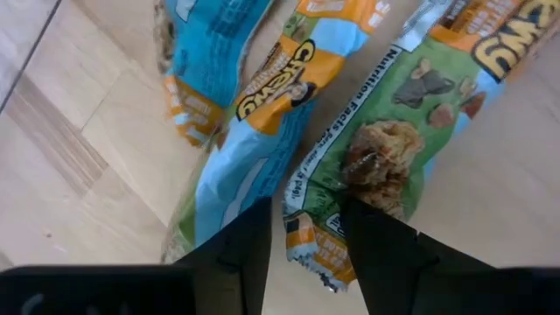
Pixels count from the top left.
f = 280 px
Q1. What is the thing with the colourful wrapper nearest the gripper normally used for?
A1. Eating as a snack

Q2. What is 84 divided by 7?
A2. It's 12

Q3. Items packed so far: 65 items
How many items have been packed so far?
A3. 65 items have been packed so far.

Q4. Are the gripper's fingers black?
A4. Yes, the gripper's fingers are black.

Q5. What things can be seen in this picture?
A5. There are several colourful wrapped snack bars, a pale wood-look surface and a black gripper.

Q6. For this image, determine the depth of the granola bars at pixel (351,150). In centimetres, please. Leave out the unit.
A6. 9.0

